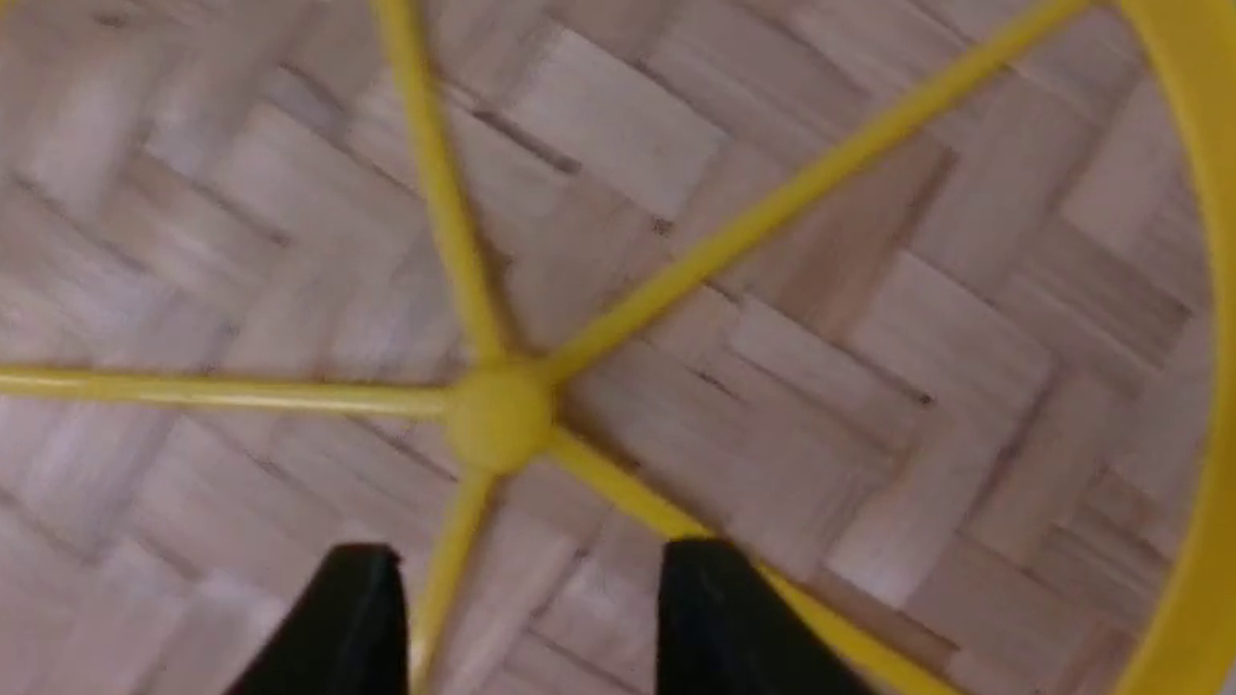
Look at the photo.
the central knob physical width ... 1.4 cm
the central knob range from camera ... 19.7 cm
